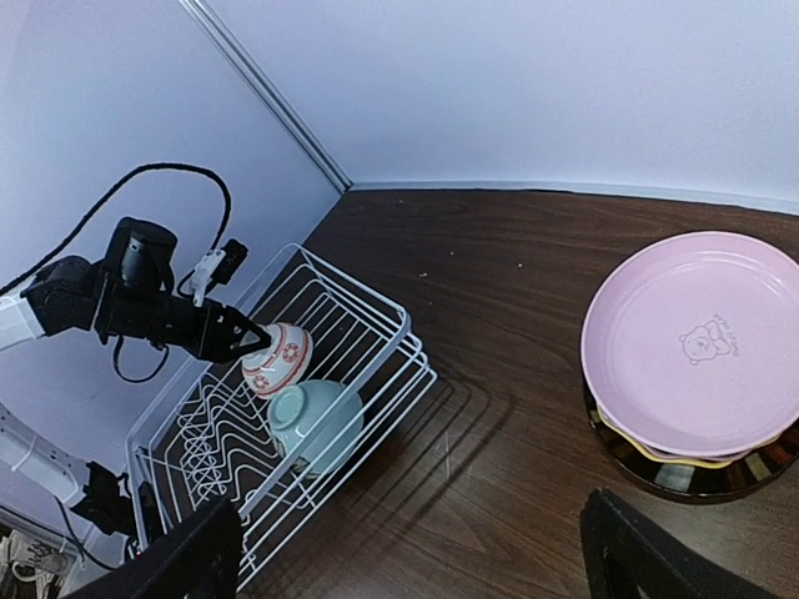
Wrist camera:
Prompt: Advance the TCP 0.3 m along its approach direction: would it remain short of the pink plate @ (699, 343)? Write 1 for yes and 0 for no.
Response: 0

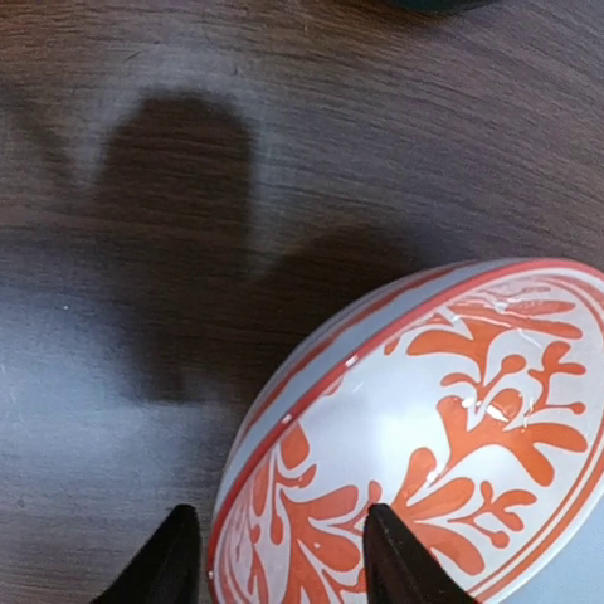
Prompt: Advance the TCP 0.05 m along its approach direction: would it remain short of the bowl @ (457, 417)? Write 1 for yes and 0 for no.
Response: 0

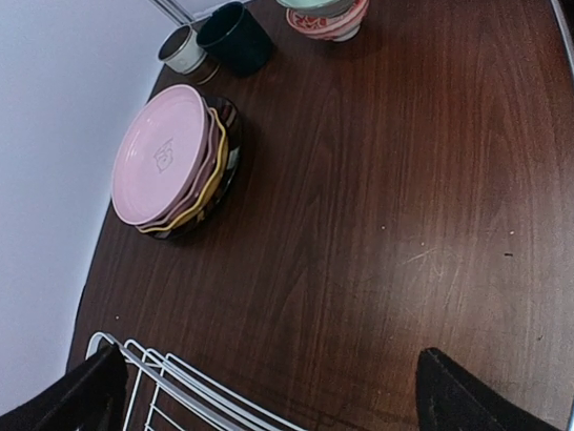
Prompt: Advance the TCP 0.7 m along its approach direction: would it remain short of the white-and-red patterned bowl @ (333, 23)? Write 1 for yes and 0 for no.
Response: 0

